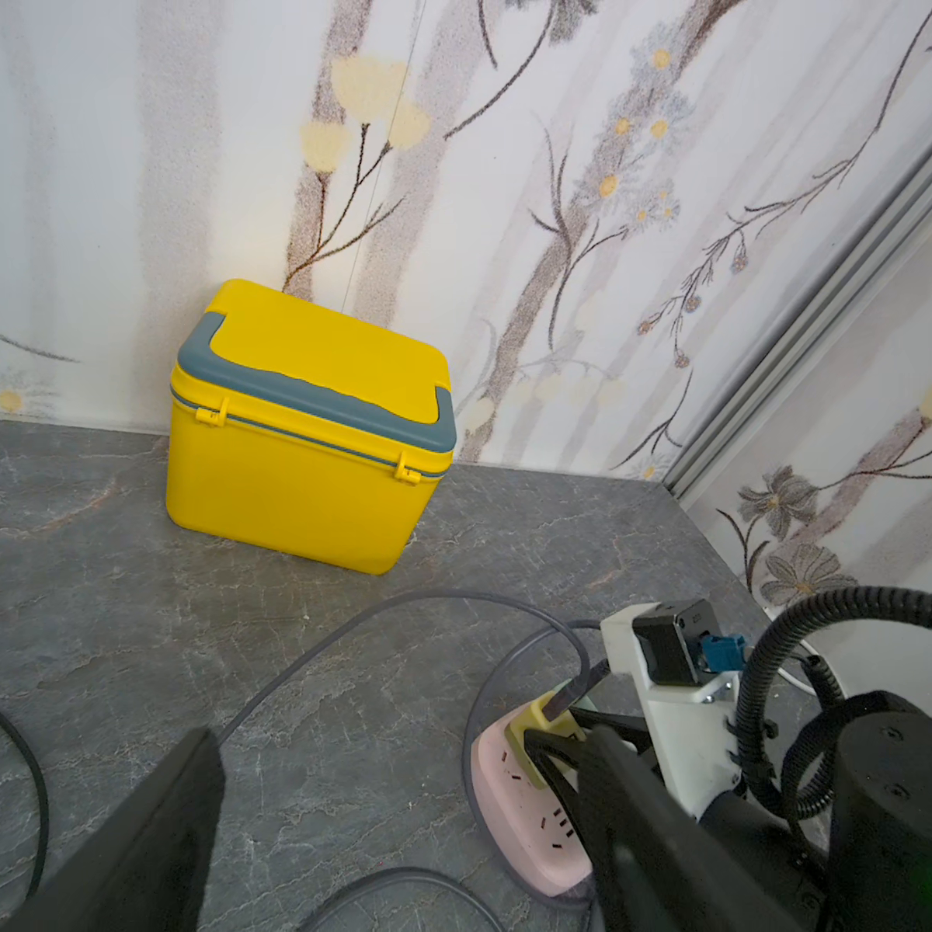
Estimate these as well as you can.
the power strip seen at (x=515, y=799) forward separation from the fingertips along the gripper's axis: 14.7 centimetres
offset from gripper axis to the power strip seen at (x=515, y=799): Right by 7.9 centimetres; down by 25.0 centimetres
